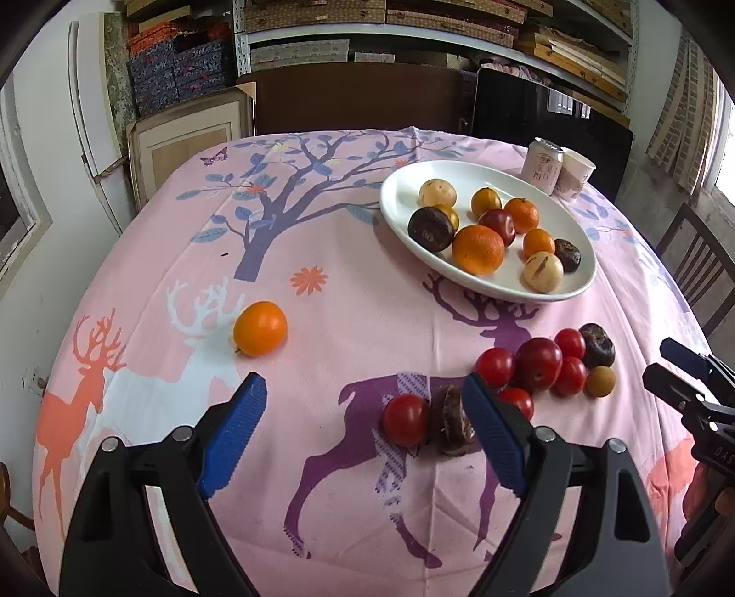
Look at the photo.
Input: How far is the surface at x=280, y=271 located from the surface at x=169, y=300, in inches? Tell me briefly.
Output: Taking depth into account, the surface at x=280, y=271 and the surface at x=169, y=300 are 4.4 in apart.
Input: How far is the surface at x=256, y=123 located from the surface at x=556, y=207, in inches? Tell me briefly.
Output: Taking depth into account, the surface at x=256, y=123 and the surface at x=556, y=207 are 41.6 in apart.
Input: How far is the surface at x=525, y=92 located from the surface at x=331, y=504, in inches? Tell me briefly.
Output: Taking depth into account, the surface at x=525, y=92 and the surface at x=331, y=504 are 119.3 in apart.
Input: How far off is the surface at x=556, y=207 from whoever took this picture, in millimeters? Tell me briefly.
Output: The z-distance from the camera to the surface at x=556, y=207 is 303 mm.
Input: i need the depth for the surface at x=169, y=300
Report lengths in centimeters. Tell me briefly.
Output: From where the picture was taken, the surface at x=169, y=300 is about 21.7 cm away.
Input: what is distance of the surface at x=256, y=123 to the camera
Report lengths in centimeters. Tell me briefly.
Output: The camera is separated from the surface at x=256, y=123 by 88.0 cm.
